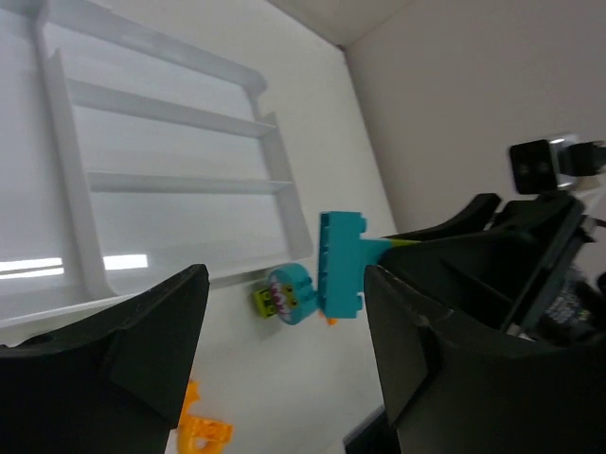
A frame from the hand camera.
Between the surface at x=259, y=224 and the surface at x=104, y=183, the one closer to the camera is the surface at x=104, y=183.
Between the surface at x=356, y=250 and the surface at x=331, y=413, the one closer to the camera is the surface at x=356, y=250.
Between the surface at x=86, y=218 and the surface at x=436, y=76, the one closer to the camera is the surface at x=86, y=218.
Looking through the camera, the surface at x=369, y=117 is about 85 centimeters away.
